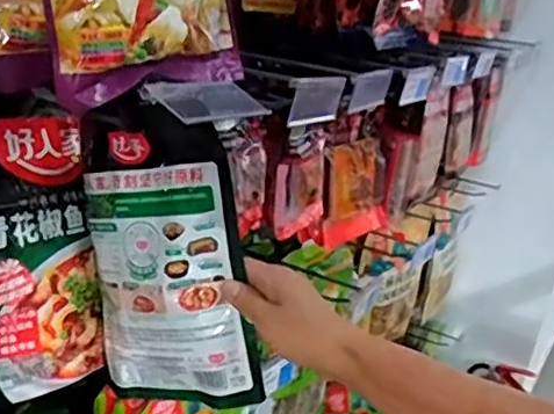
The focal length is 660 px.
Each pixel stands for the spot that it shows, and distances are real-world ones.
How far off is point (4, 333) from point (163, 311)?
0.13 metres

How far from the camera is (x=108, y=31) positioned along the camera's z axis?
1.450 feet

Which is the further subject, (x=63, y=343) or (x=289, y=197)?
(x=289, y=197)

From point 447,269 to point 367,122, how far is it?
0.81 meters

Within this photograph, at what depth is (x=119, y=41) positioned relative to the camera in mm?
448

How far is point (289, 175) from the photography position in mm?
793

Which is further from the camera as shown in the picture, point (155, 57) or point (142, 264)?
point (142, 264)

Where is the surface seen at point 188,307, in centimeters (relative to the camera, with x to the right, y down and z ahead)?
(-7.1, 8.1, 53.1)

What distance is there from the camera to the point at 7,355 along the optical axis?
53.7 centimetres

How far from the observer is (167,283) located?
525 mm

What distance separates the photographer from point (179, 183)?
52.0cm

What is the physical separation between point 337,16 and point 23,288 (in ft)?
1.69

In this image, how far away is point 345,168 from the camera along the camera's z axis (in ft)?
3.09

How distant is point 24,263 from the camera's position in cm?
55.3

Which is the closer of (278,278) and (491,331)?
(278,278)

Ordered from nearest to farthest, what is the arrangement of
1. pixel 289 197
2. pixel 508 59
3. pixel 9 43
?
pixel 9 43 → pixel 289 197 → pixel 508 59

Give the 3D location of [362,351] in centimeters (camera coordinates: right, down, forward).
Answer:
(6.1, 10.3, 46.8)

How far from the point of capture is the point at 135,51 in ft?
1.50

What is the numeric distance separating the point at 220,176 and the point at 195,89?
68 millimetres

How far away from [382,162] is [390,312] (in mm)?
546

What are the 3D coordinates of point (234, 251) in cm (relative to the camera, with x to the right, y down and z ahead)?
(-3.4, 3.5, 52.2)

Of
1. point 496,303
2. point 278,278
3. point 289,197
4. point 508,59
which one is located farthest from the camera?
point 496,303

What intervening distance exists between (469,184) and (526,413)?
1221mm
